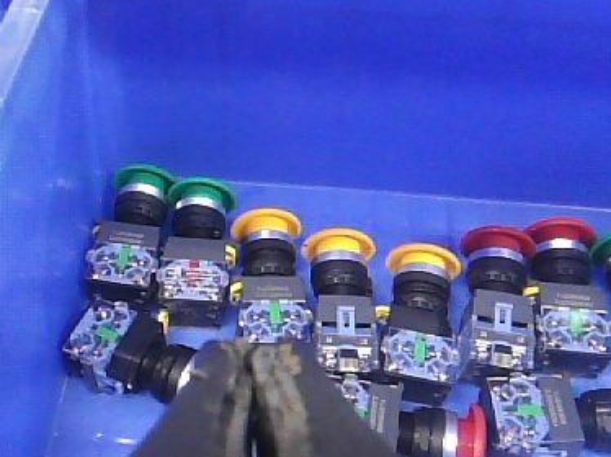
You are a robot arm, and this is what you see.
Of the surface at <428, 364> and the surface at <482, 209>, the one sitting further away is the surface at <482, 209>.
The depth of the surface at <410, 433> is 14.3 inches.
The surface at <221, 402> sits 3.8 inches from the camera.
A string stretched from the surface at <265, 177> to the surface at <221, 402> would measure 14.8 inches.
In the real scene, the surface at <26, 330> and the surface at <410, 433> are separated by 6.8 inches, point to point.
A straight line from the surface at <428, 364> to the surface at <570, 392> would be 2.5 inches long.
